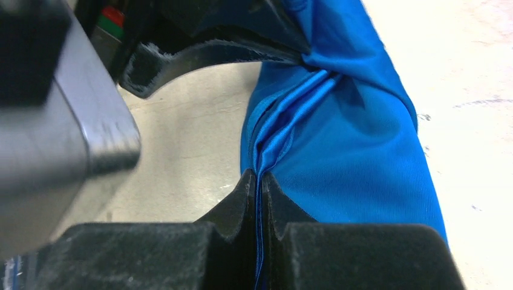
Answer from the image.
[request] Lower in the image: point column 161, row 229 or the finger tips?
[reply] Point column 161, row 229.
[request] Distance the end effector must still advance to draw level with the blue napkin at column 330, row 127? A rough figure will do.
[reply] 0.03 m.
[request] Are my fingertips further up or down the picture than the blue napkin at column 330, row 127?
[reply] Down.
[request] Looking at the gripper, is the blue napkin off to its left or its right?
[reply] Right.
